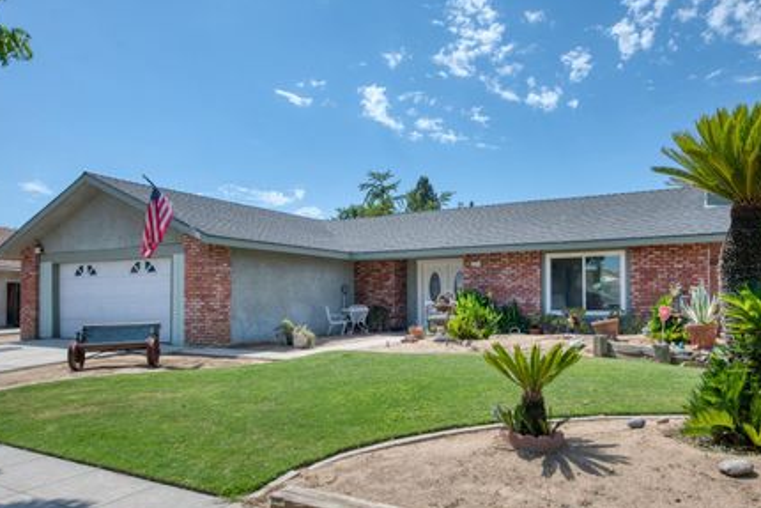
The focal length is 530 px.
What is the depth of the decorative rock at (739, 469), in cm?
396.7
